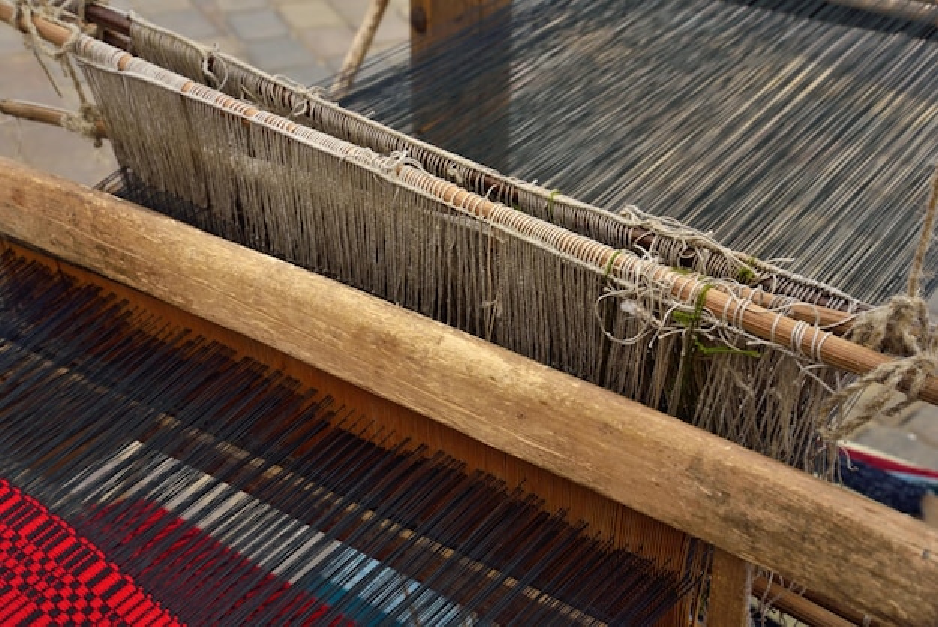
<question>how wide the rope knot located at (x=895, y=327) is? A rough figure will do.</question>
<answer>around 50 mm</answer>
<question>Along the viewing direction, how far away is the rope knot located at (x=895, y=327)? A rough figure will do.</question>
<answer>around 1038 mm</answer>
